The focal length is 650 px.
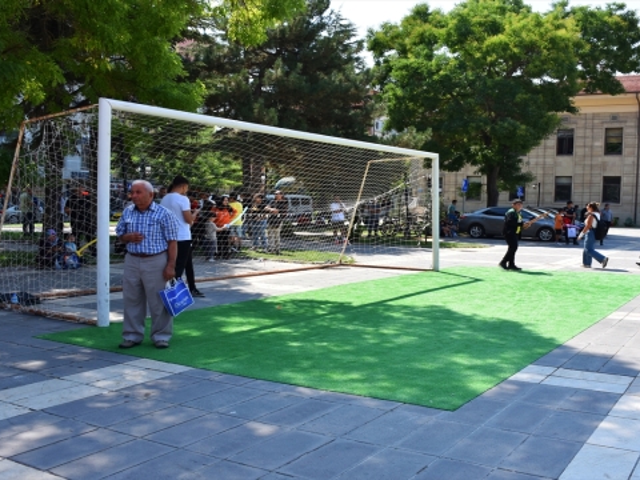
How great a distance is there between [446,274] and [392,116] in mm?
16817

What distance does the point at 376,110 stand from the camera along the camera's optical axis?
25553mm

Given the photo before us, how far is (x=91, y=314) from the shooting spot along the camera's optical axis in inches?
355

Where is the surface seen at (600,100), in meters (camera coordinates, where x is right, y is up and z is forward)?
(19.48, 9.67, 44.64)

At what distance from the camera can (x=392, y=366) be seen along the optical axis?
623 cm

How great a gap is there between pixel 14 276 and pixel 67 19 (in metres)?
4.50

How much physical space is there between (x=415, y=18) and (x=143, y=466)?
32.5 meters

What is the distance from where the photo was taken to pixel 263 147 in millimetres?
15713

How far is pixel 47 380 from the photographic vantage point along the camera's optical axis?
577 cm

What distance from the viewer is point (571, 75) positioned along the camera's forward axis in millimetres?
28793

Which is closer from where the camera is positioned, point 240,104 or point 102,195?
point 102,195

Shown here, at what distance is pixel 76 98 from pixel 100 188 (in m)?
8.10

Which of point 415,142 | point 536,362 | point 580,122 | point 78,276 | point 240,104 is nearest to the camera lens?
point 536,362

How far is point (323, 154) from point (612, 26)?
23643mm

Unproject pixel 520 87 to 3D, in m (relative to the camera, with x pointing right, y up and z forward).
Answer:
(8.79, 6.69, 28.32)

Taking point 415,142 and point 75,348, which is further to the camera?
point 415,142

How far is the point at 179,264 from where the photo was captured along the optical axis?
876cm

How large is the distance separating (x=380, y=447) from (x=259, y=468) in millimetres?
805

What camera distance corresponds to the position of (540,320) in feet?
28.4

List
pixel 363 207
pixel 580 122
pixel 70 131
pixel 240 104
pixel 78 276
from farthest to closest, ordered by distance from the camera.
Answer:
pixel 580 122, pixel 240 104, pixel 363 207, pixel 78 276, pixel 70 131

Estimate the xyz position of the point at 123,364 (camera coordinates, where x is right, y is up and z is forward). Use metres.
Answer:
(-1.87, -1.19, 6.34)

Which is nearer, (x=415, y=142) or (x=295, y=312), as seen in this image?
(x=295, y=312)

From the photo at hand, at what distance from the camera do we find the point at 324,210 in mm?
17104
